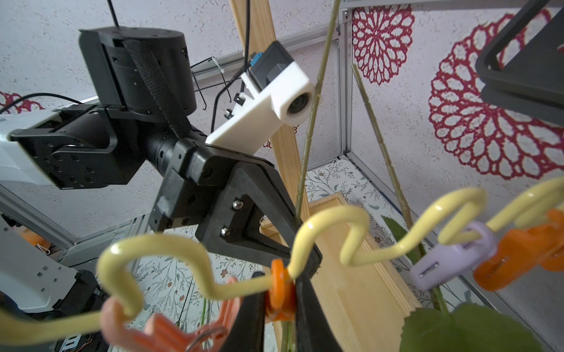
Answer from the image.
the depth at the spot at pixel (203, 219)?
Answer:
around 146 mm
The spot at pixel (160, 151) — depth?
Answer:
around 177 mm
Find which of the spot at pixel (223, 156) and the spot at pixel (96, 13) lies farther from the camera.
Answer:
the spot at pixel (96, 13)
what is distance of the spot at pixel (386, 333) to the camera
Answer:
around 337 mm
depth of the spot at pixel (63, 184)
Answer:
around 179 mm
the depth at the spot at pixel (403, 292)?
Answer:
around 337 mm
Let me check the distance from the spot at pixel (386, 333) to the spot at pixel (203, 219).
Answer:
around 380 mm
